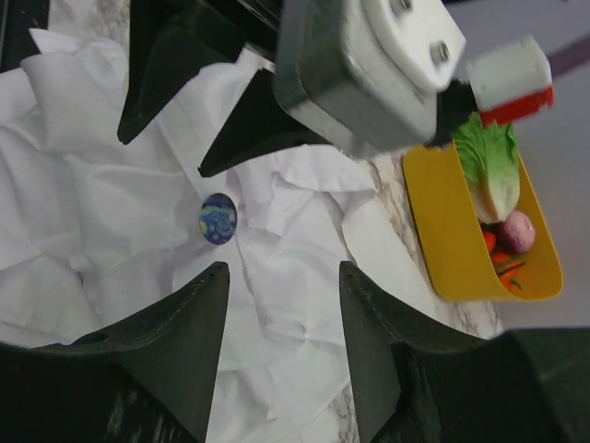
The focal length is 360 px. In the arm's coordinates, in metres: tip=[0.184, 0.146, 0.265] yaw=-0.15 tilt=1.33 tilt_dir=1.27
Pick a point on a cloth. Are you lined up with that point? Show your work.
Cloth: at (101, 237)
Going straight down, the gripper lands at: (155, 334)
Gap right in the picture ≈ -0.063 m
Gap up in the picture ≈ 0.058 m
Picture right, in the arm's axes = (cos(yaw), sin(yaw)) = (cos(-0.15), sin(-0.15)) = (0.989, -0.149)
Picture up, in the arm's axes = (-sin(yaw), cos(yaw)) = (0.149, 0.989)
Move = gap right × picture right + gap up × picture up = -0.063 × (0.989, -0.149) + 0.058 × (0.149, 0.989) = (-0.054, 0.067) m
Goal = tip + move = (0.184, 0.146) + (-0.054, 0.067) = (0.130, 0.213) m
Distance to move = √((-0.054)² + 0.067²) = 0.086 m
Lined up (within 0.02 m)? 0.086 ≥ 0.02, so no
